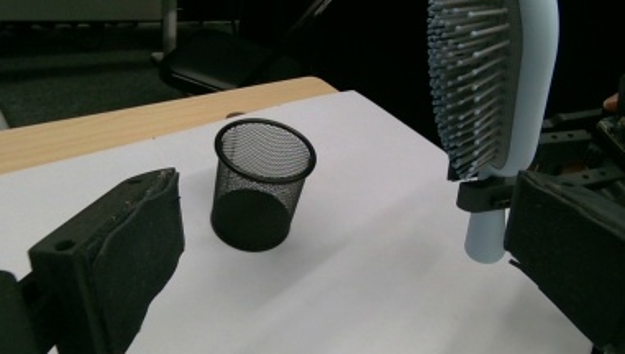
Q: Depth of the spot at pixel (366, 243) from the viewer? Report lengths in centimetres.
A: 40
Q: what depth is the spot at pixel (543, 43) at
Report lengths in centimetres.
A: 15
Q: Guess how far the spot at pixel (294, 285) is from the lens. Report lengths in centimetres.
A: 33
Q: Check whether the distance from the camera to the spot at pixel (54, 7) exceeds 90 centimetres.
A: Yep.
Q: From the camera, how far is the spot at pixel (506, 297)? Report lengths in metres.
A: 0.39
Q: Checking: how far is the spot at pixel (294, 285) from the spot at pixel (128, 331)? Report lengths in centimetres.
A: 27
